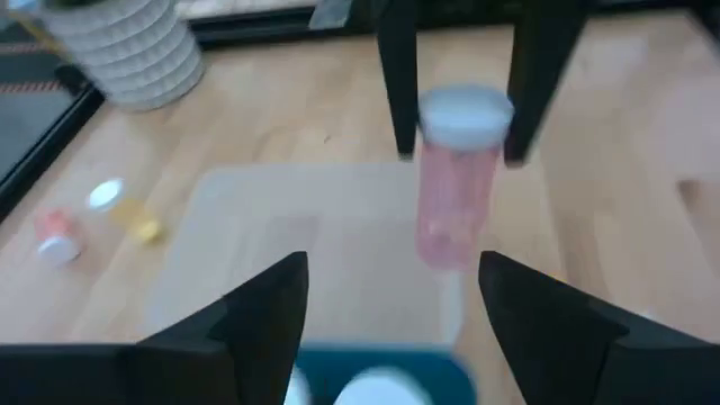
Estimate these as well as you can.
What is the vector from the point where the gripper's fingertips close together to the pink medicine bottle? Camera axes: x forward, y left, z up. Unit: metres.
(-0.012, -0.018, 0.044)
